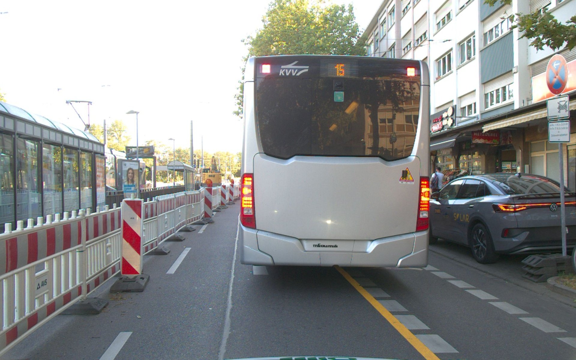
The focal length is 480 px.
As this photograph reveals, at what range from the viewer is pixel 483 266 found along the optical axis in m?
8.71

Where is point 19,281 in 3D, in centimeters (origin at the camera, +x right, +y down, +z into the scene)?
(-226, 82, 400)

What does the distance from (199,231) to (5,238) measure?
10.6 meters

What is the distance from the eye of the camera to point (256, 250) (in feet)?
20.2

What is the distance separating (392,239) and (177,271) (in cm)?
370

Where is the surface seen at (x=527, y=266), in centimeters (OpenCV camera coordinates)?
(375, 136, 774)

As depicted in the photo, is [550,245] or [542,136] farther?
[542,136]

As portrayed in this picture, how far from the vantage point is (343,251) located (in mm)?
6212

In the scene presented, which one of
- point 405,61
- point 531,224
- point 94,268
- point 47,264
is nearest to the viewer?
point 47,264

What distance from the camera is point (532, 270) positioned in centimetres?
755

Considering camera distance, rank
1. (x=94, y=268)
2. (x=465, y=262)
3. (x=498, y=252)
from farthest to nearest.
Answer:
1. (x=465, y=262)
2. (x=498, y=252)
3. (x=94, y=268)

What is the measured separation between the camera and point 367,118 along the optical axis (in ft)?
20.3

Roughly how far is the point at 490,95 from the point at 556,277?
16.8 meters

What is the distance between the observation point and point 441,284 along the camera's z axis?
24.0ft

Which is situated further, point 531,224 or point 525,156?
point 525,156

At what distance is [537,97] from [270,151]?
1208 centimetres

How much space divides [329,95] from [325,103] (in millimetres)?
139

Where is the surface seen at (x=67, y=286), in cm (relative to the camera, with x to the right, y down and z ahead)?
(-233, 107, 500)

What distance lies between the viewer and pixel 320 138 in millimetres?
6214

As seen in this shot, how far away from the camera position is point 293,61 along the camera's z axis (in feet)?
20.6

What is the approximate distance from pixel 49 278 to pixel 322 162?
10.9 ft

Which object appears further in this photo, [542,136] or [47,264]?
[542,136]

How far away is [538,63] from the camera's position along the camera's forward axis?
1889cm
